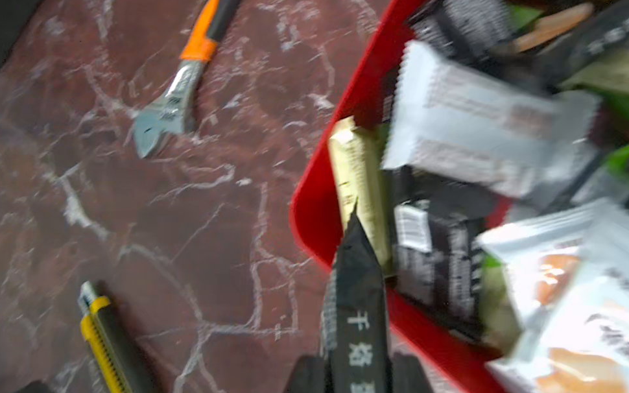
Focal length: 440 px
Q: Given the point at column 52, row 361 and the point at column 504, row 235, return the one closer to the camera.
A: the point at column 504, row 235
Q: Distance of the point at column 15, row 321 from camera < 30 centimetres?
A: nope
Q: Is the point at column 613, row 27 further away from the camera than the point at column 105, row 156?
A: nope
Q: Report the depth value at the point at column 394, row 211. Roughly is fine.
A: ~23 centimetres
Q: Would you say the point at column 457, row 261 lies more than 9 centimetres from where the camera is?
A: yep
